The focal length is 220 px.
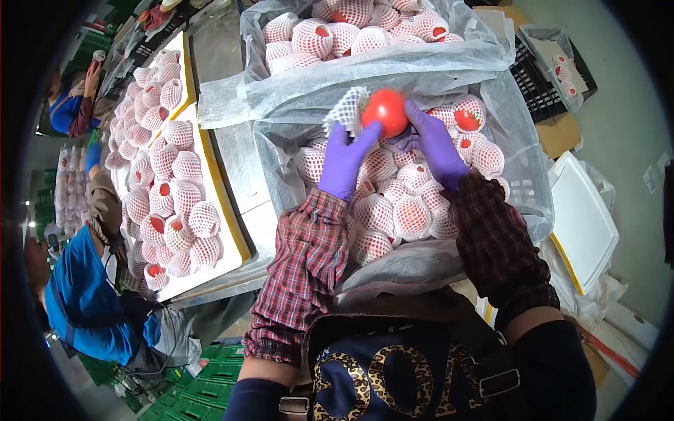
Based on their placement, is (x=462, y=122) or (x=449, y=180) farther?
(x=462, y=122)

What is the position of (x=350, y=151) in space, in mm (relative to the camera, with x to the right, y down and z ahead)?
(-1, -76, 253)

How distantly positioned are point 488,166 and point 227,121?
51.0cm

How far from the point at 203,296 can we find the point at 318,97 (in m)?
0.582

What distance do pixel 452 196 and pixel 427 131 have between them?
0.093 meters

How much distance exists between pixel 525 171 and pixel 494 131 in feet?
0.380

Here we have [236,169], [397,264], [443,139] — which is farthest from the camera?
[236,169]

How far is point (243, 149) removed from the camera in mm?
458

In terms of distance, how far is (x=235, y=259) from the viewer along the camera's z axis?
42.9 cm

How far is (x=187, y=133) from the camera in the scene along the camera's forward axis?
40.0 cm

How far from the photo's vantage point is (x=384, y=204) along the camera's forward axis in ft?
1.415

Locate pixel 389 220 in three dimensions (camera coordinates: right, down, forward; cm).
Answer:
(7.8, 1.1, 44.1)

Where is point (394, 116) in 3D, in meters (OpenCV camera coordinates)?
(0.056, -0.126, 0.253)

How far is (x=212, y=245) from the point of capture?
417 millimetres

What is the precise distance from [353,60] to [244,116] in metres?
0.207

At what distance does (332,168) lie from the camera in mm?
268

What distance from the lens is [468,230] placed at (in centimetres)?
25.9

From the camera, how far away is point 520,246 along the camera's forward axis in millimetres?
220

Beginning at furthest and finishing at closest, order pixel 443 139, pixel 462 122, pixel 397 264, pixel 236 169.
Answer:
pixel 236 169 → pixel 462 122 → pixel 397 264 → pixel 443 139

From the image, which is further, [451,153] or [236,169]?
[236,169]

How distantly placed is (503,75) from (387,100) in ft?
0.843

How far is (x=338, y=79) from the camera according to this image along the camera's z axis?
0.853ft

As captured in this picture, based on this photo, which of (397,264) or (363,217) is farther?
(363,217)
